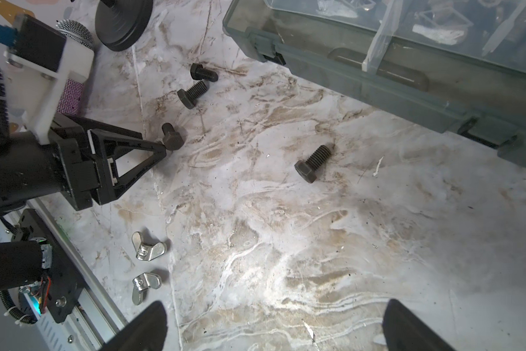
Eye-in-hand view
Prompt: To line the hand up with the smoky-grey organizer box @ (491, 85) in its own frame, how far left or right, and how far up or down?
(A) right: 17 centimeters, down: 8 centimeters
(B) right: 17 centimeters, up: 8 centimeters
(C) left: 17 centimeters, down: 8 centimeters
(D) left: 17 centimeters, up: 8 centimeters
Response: (B)

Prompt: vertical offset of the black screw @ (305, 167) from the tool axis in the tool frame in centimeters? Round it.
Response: Up: 1 centimeter

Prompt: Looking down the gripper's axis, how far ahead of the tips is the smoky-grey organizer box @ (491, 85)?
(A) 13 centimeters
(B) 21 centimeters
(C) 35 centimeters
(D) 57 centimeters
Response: (A)

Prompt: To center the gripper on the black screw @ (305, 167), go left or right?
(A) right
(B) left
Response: (A)

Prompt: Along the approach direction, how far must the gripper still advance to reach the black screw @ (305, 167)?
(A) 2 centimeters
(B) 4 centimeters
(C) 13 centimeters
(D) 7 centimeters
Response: (C)

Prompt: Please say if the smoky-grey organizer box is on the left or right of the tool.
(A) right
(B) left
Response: (A)

